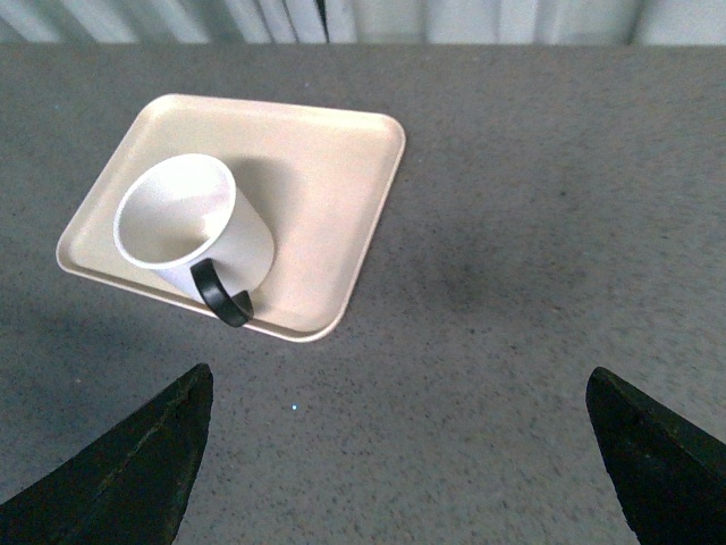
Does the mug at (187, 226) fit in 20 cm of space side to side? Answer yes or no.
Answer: yes
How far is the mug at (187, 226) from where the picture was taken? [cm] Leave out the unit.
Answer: 38.2
